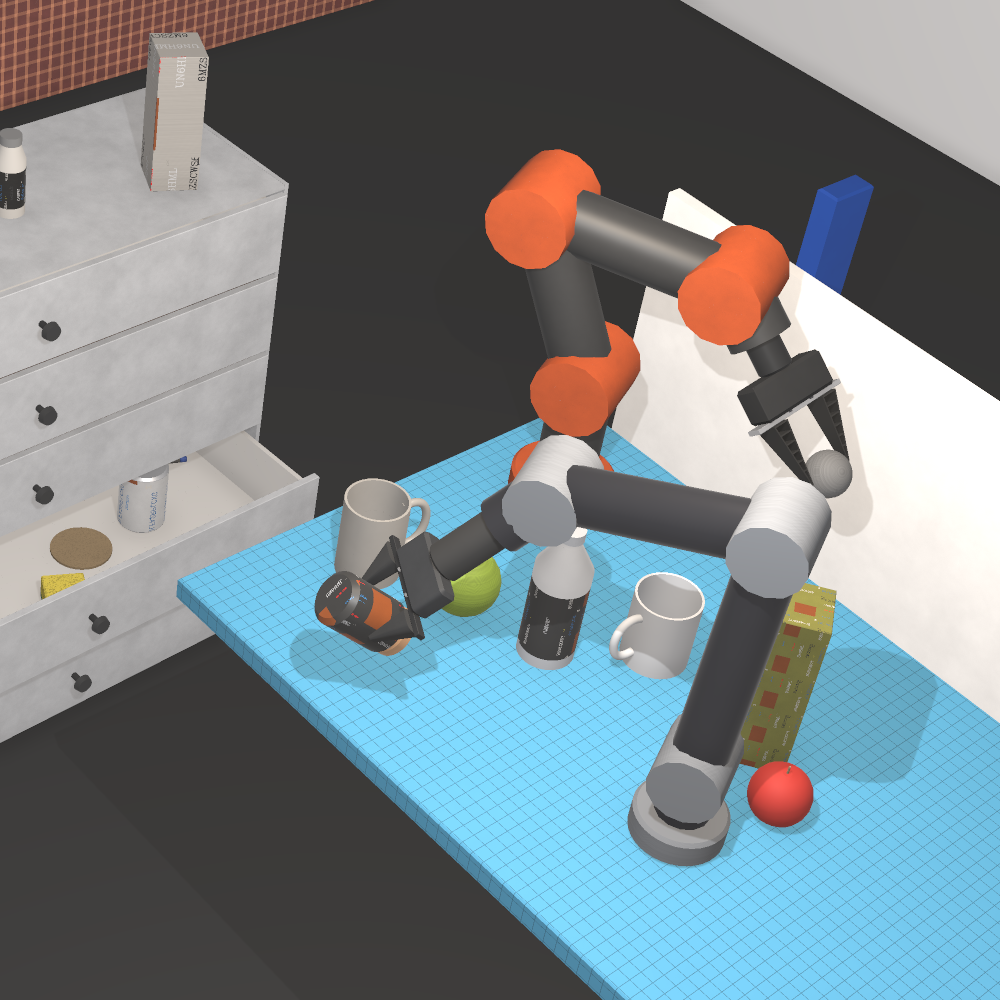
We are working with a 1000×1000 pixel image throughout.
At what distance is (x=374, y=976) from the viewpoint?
303.2 centimetres

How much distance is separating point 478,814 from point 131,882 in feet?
3.124

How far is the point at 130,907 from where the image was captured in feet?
10.026

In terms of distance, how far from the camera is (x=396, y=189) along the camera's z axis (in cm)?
462.1

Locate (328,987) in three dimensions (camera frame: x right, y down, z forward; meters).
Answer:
(-0.233, 0.664, 3.005)

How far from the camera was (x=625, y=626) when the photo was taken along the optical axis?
2454 millimetres

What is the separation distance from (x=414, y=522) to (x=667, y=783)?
56.1 cm

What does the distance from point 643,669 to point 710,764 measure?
0.293 meters

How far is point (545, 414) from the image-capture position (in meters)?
2.616

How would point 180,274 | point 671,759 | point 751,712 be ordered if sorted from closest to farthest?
point 671,759 → point 751,712 → point 180,274

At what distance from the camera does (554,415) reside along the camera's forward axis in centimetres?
261.1

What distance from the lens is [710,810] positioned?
7.333ft

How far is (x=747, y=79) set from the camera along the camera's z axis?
5259mm

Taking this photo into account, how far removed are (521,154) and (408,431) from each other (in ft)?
3.481

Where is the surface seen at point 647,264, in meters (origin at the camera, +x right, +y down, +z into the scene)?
(0.167, -0.266, 2.496)

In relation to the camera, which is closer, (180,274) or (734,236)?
(734,236)

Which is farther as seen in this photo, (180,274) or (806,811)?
(180,274)
